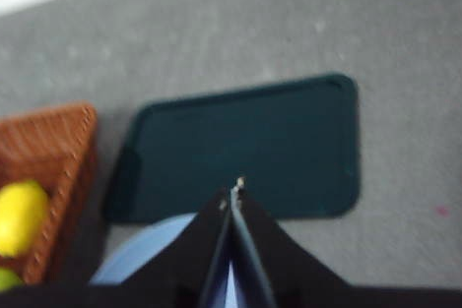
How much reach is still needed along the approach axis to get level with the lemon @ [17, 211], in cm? About 29 cm, forward only.
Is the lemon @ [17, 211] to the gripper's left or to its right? Pretty sure it's left.
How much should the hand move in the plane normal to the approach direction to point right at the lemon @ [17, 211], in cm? You'd move 22 cm left and 19 cm down.
